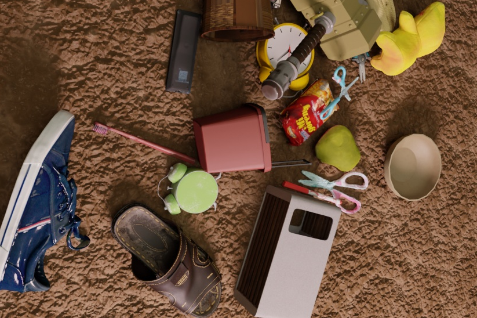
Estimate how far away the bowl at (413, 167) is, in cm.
121.5
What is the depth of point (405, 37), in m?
1.110
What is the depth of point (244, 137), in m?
0.913
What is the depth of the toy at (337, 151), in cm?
112.4
